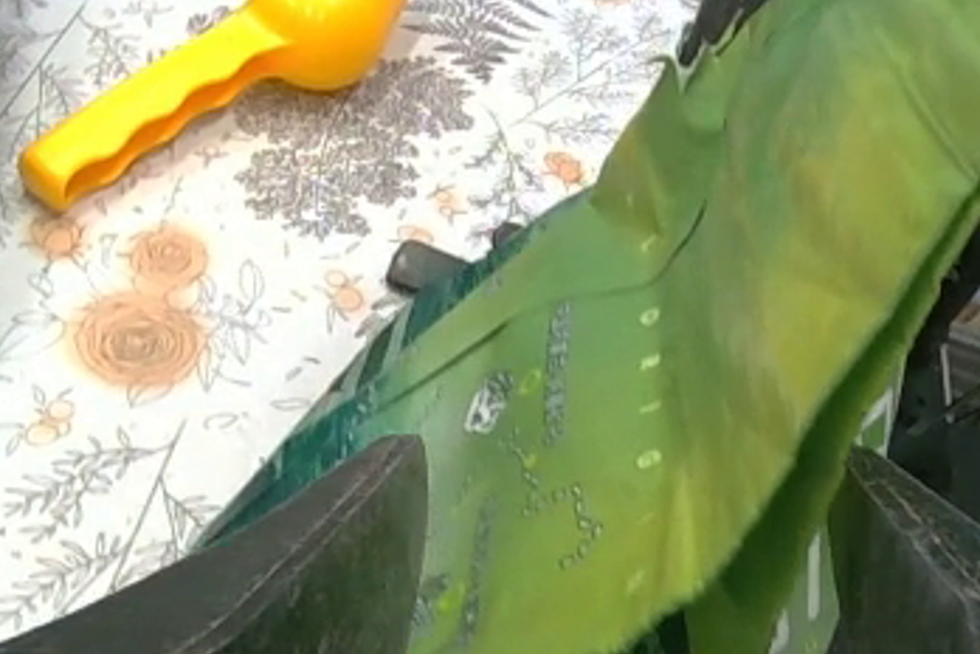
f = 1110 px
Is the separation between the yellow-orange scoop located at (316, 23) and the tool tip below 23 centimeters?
no

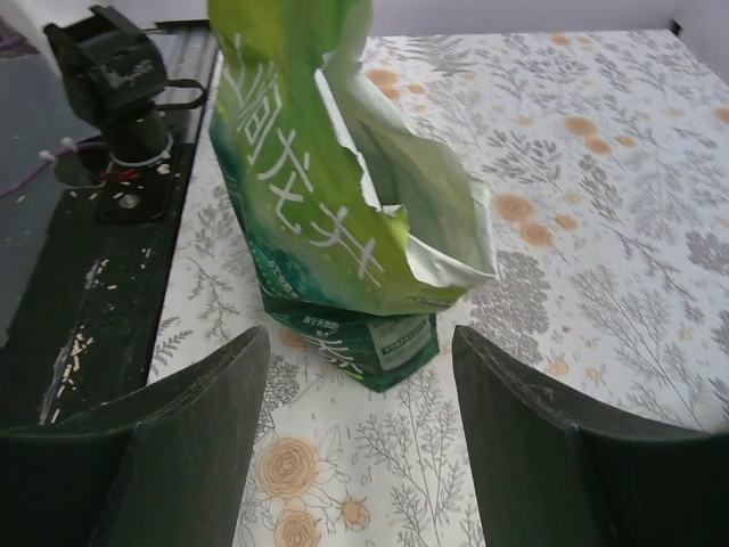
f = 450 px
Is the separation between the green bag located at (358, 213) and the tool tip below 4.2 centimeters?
no

